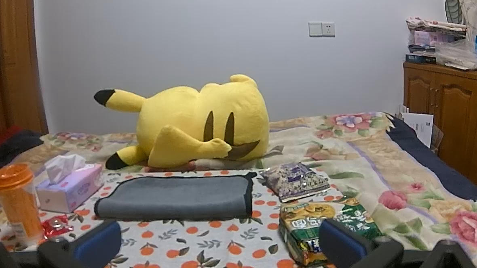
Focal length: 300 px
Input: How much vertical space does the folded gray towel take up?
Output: 3.1 centimetres
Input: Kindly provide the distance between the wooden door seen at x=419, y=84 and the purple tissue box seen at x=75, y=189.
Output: 194.5 centimetres
